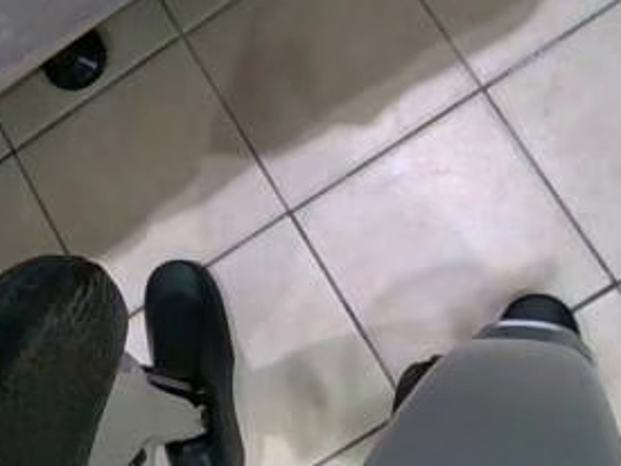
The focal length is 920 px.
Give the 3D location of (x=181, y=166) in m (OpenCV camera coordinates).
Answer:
(-0.106, -0.054, 0.747)

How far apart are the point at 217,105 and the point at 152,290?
0.16 meters

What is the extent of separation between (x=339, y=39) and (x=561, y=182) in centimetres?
20.8

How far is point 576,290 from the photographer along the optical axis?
67.7 cm

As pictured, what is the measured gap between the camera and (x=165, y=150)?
0.75 meters

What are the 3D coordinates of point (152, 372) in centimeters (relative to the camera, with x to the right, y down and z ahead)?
(-11.5, 10.1, 66.4)

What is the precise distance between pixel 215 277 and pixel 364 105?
18.3 cm

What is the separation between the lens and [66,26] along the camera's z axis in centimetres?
54.5

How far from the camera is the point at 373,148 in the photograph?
28.25 inches

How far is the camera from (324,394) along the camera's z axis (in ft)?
2.34

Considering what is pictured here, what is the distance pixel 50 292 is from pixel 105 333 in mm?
15

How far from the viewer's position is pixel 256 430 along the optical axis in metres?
0.72

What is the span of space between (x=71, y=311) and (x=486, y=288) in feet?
2.04

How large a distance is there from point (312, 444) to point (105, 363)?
0.63m

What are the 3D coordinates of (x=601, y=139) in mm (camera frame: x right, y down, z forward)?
(220, -71, 682)

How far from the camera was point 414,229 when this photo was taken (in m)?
0.71

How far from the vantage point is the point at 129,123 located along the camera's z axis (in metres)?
0.76

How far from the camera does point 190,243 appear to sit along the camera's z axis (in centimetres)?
74.2
